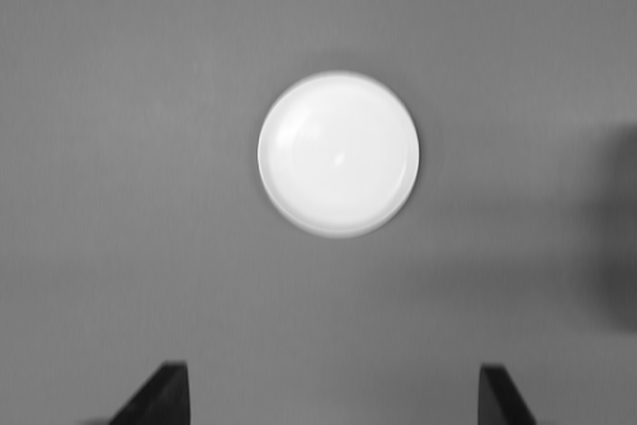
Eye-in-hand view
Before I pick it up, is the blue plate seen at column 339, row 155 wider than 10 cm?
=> yep
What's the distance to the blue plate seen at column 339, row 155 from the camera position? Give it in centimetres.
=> 57.9
